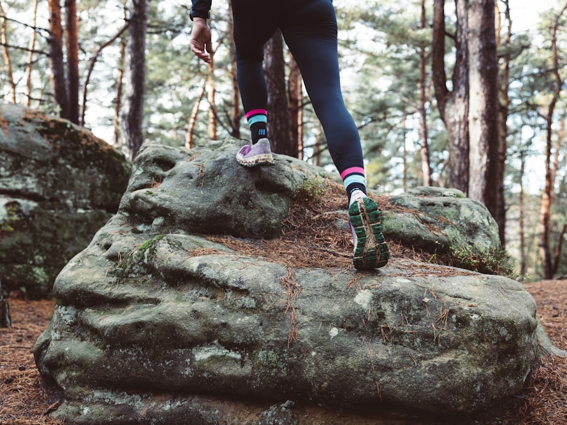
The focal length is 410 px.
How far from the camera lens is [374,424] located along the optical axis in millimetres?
2044

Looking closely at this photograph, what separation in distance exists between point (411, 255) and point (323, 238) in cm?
68

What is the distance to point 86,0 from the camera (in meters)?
14.3

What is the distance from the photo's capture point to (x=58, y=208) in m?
5.94

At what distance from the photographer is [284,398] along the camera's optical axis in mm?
2121

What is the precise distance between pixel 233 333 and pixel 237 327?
4cm

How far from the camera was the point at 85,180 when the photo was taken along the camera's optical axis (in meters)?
6.21

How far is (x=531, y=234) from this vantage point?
2118 centimetres

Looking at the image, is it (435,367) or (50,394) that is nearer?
(435,367)

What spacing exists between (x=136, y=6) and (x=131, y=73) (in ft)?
5.33

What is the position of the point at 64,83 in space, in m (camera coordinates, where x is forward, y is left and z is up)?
(9.95, 5.31, 3.12)

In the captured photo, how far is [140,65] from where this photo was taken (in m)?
9.49

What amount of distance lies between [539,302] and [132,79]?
8872 millimetres

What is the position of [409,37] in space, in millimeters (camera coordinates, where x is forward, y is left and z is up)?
(12716, -3871, 5404)

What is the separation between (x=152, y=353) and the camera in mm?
2272

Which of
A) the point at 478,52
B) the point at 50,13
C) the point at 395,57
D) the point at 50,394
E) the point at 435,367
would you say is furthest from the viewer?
the point at 395,57

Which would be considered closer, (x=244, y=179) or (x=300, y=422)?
(x=300, y=422)

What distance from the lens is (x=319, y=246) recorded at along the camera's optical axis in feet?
10.0

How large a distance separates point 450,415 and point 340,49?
43.4 feet

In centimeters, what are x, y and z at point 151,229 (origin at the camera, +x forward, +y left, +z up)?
(325, 105, -14)

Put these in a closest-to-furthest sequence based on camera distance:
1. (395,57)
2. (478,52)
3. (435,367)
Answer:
(435,367)
(478,52)
(395,57)

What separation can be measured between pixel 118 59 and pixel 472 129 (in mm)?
15413
